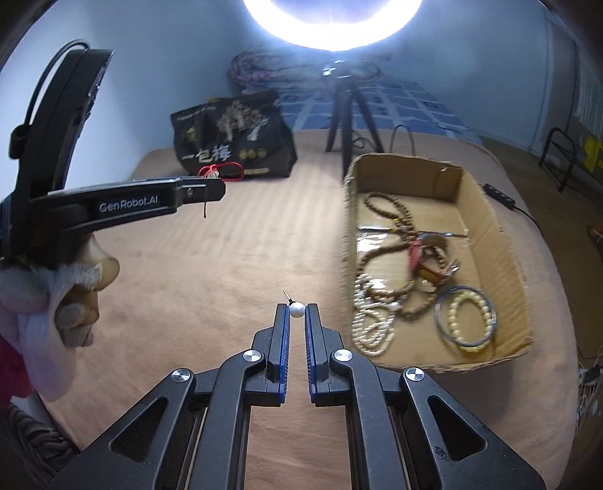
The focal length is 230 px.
Input: Can you tell if pixel x=259, y=123 is more than 20 centimeters away from the camera? Return JSON.
Output: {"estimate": true}
Input: Report the depth value at pixel x=171, y=356. Measure in centimeters. Return JSON.
Output: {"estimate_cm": 20.8}
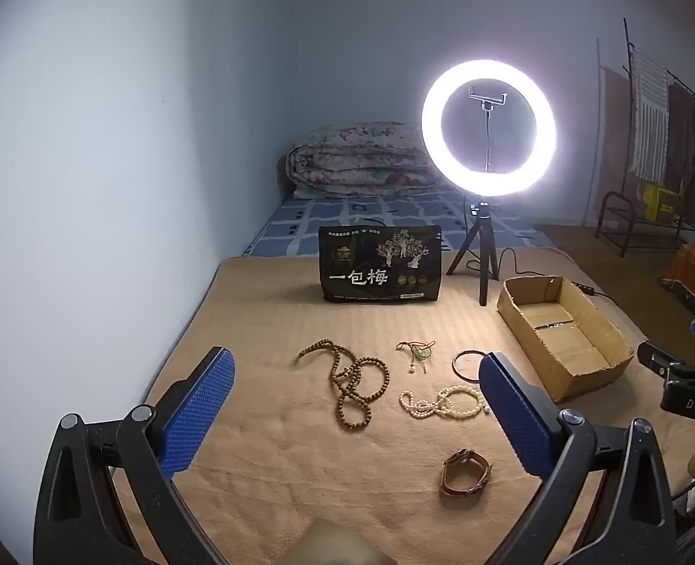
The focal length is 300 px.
Input: Can you tell if pixel x=424, y=489 is more than 50 centimeters away from the camera? Return JSON.
Output: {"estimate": false}
Input: Report the depth value at pixel x=252, y=229. Measure in centimeters. Return JSON.
Output: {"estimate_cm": 94.8}
